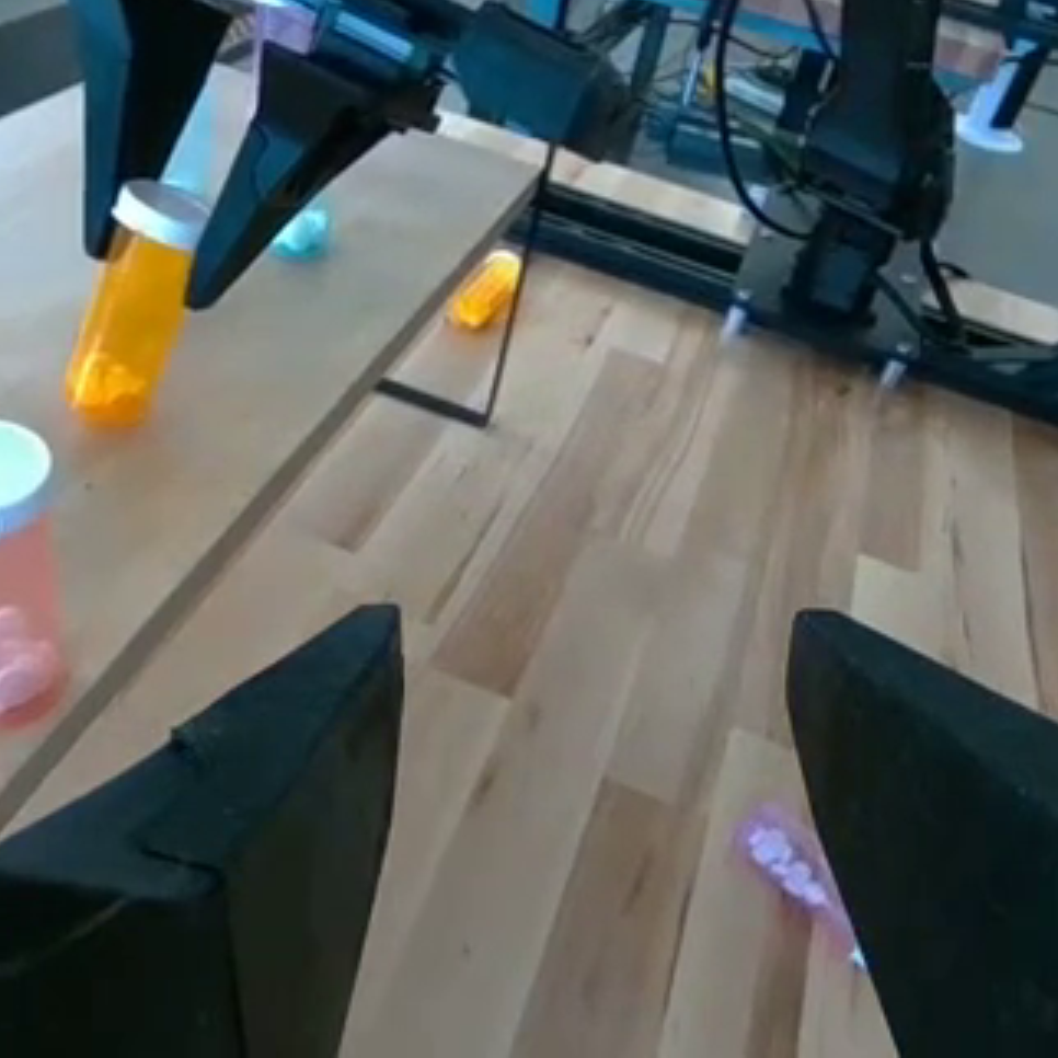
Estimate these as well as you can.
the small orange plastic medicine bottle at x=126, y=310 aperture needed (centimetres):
2.3
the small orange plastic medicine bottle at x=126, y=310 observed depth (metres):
0.278
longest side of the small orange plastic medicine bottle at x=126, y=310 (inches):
2.7
